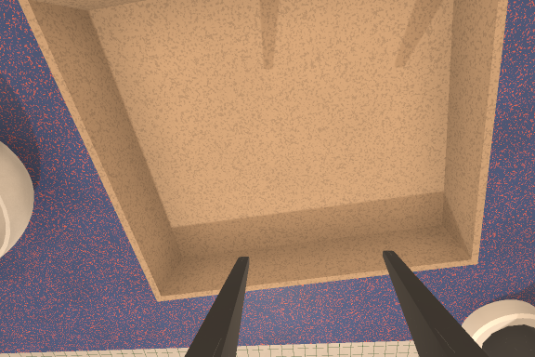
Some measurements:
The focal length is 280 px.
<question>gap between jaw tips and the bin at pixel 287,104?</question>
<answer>118mm.</answer>
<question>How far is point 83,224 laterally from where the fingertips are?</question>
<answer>Left 213mm.</answer>
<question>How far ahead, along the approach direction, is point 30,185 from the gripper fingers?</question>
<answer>79mm.</answer>
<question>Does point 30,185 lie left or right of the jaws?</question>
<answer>Left.</answer>
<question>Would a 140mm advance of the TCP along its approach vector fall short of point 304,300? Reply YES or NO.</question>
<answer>NO.</answer>
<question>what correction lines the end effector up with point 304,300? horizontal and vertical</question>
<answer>Left 1mm, then down 143mm.</answer>
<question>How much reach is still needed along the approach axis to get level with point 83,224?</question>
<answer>102mm.</answer>
